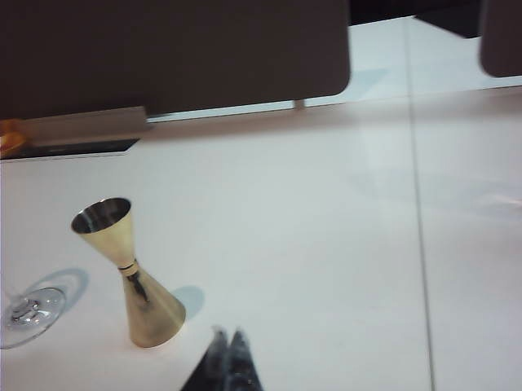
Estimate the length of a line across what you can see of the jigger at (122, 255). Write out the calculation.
Actual size: about 13.2 cm
Edge pixels: (95, 204), (167, 340)
Apparent size = sqrt((167 - 95)^2 + (340 - 204)^2) = 154 px
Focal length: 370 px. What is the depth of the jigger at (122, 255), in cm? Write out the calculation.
Depth = focal length * actual size / apparent size = 370 * 13.2 / 154 = 31.7 cm
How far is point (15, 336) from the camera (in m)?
0.36
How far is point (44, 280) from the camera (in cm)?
43.0
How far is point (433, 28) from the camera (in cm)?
102.4
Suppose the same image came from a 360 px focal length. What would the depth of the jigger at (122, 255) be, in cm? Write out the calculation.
Depth = focal length * actual size / apparent size = 360 * 13.2 / 154 = 30.9 cm
